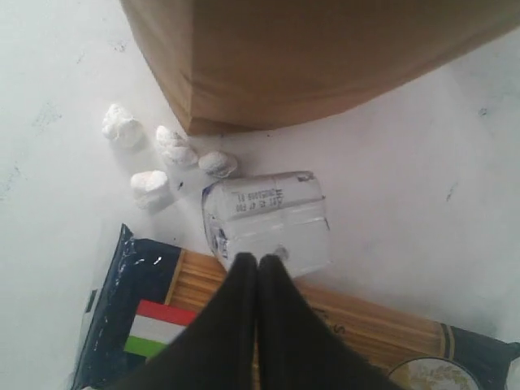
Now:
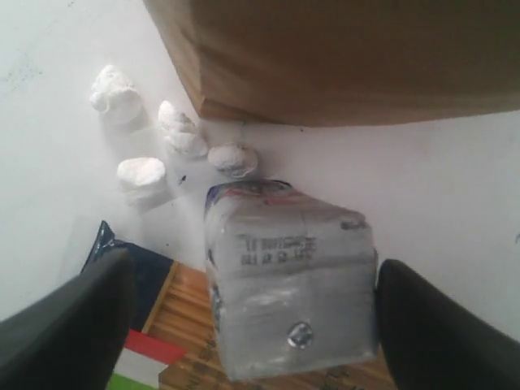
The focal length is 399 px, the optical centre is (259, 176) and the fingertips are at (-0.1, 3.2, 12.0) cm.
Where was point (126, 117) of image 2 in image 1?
[132, 141]
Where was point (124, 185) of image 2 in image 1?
[137, 192]
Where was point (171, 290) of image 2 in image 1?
[183, 269]
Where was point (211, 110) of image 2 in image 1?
[197, 128]
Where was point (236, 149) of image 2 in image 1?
[219, 154]
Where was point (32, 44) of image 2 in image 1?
[52, 95]
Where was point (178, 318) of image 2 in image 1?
[192, 290]
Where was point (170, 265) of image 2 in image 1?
[179, 251]
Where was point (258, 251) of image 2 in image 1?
[246, 201]
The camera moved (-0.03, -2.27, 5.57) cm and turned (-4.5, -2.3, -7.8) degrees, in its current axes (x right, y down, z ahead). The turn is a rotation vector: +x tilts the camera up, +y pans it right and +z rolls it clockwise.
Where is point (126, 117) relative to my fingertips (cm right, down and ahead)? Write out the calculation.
Match in image 1: (132, 141)
Lens distortion: small
With the camera's turn undone = (132, 141) rotated by (4.5, 2.3, 7.8) degrees = (156, 94)
Disparity in x = 156 - 126 = 30 px
Pixels from centre = 156 - 259 = -103 px
Depth = (focal length × move right - pixels from centre × move ahead) / disparity = (399 × (-0.03) - (-103) × 5.57) / 30 = (-11.97 - (-573.71)) / 30 = 561.74 / 30 = 18.7 cm
Right of the camera = (x - centre x) × depth / focal length = (126 - 259) × 18.7 / 399 = -6.2 cm
Down from the camera = (y - centre y) × depth / focal length = (117 - 176) × 18.7 / 399 = -2.8 cm
From the fingertips = (right, down, depth) - fingertips = (-6.2, -2.8, 18.7) - (-0.1, 3.2, 12.0) = (-6.1, -6.0, 6.7) cm
Between the fingers? no
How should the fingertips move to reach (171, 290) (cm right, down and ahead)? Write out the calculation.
Match in image 1: (183, 269)
Lens distortion: small
With the camera's turn undone = (183, 269) rotated by (4.5, 2.3, 7.8) degrees = (191, 226)
Disparity in y = 226 - 290 = -64 px
Pixels from centre = 226 - 176 = 50 px
Depth = (focal length × move down - pixels from centre × move ahead) / disparity = (399 × (-2.27) - 50 × 5.57) / (-64) = (-905.73 - 278.5) / (-64) = -1184.23 / (-64) = 18.5 cm
Right of the camera = (x - centre x) × depth / focal length = (171 - 259) × 18.5 / 399 = -4.1 cm
Down from the camera = (y - centre y) × depth / focal length = (290 - 176) × 18.5 / 399 = 5.3 cm
From the fingertips = (right, down, depth) - fingertips = (-4.1, 5.3, 18.5) - (-0.1, 3.2, 12.0) = (-4.0, 2.1, 6.5) cm
Between the fingers? no
